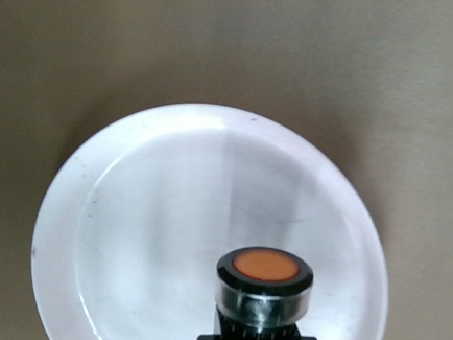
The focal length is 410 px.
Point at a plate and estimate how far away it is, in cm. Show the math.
Pixel: (177, 185)
Edge pixels: (31, 264), (377, 233)
Size in pixels = √((377 − 31)² + (264 − 233)²) = 347 px
Actual size ≈ 18.1 cm
Depth = focal length × actual size ÷ size in pixels = 410 × 18.1 ÷ 347 = 21.4 cm
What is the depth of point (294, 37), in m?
0.19
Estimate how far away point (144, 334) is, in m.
0.23
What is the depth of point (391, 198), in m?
0.20
